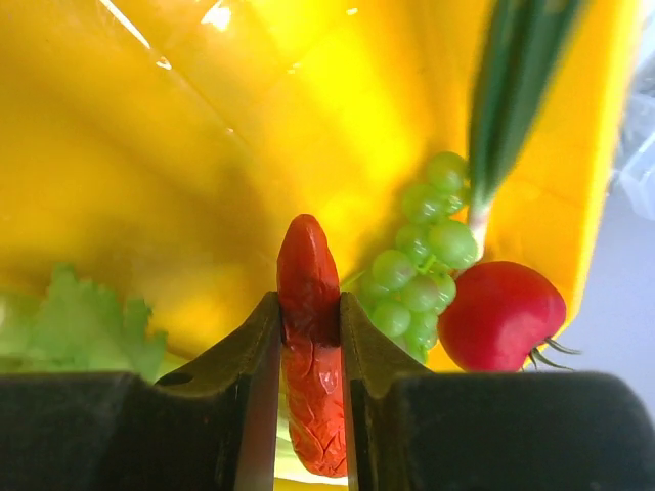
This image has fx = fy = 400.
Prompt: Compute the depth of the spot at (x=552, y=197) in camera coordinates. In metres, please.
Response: 0.188 m

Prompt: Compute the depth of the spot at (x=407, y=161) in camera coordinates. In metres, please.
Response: 0.180 m

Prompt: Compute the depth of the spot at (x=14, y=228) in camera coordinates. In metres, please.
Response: 0.104 m

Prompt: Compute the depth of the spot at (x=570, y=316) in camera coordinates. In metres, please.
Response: 0.300 m

